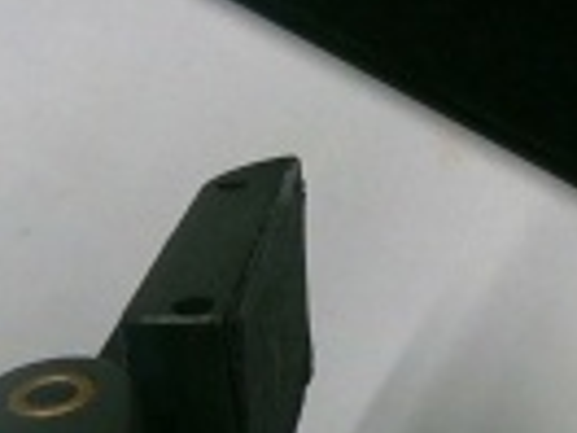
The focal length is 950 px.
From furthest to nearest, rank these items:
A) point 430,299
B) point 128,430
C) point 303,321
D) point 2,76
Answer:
1. point 2,76
2. point 430,299
3. point 303,321
4. point 128,430

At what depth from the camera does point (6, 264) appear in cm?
13.8

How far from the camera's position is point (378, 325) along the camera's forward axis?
0.133 metres

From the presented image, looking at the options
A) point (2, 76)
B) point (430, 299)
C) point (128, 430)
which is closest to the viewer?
point (128, 430)

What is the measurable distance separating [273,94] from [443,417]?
0.194 ft

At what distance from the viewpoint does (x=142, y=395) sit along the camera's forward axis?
0.078 meters

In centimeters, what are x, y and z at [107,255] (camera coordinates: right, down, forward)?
(-2.5, 0.6, 13.9)

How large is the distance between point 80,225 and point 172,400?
0.224ft

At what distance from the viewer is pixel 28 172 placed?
0.146 m

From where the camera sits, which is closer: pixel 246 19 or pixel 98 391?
pixel 98 391

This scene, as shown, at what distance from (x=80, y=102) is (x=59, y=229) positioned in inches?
0.89

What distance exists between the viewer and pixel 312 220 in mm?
142

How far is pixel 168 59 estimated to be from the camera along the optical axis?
0.158m

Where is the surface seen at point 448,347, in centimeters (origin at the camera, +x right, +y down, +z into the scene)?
(2.3, 1.8, 13.1)

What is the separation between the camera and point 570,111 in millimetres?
150

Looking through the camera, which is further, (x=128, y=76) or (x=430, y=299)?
(x=128, y=76)

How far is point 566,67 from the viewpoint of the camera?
0.154 m

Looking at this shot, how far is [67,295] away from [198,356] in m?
0.064

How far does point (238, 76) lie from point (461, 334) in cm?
5.6

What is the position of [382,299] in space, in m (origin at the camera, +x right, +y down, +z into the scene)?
(0.014, 0.012, 0.135)

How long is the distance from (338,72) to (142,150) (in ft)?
0.112

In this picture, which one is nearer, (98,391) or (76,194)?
(98,391)

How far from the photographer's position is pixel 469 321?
133mm
